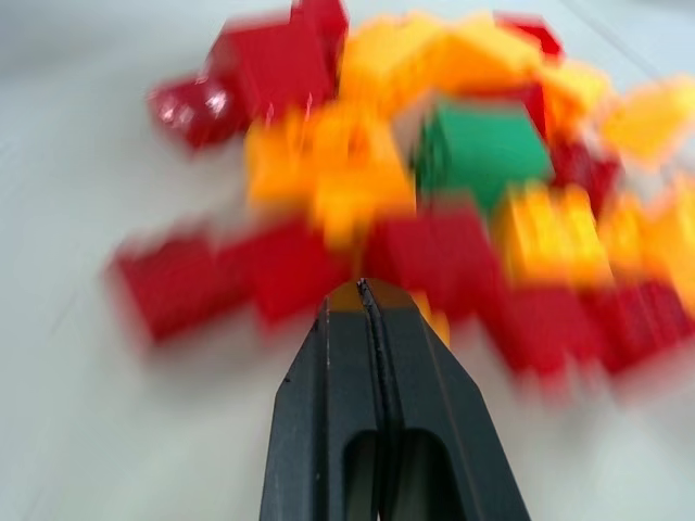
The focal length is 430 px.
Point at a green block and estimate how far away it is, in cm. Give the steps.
Location: (479, 151)
Edges: (414, 157), (550, 166)
Span in the image = sqrt((550 - 414)**2 + (166 - 157)**2) = 136 px
Real span ~ 4.6 cm
Distance from the camera = focal length * real span / span in the image = 430 * 4.6 / 136 = 14.5 cm
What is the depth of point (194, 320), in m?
0.109
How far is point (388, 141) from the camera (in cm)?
14.4
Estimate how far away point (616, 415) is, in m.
0.127
